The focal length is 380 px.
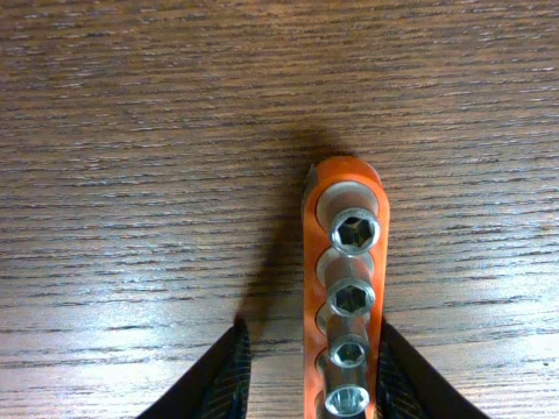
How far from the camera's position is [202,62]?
0.237 feet

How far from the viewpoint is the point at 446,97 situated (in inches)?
2.77

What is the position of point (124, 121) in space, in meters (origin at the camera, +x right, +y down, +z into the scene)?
(-0.031, -0.018, 0.078)

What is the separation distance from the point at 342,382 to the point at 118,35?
7.8 centimetres

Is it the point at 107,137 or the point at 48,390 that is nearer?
the point at 107,137

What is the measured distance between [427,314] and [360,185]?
0.045 metres

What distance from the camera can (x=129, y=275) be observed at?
0.093 m

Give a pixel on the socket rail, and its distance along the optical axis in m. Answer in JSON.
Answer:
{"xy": [347, 279], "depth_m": 0.065}

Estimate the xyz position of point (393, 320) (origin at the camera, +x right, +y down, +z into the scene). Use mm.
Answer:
(28, 28, 92)

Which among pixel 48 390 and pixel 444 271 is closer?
pixel 444 271

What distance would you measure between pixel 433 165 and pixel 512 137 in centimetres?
1.7

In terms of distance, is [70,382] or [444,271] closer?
[444,271]

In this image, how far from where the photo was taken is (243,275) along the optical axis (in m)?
0.090

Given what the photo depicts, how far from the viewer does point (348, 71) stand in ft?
0.232

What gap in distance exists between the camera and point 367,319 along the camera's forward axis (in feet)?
0.245

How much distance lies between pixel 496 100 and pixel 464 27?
15mm

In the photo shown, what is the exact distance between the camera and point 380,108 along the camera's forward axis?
73 millimetres

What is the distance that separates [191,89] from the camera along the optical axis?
7.4 cm
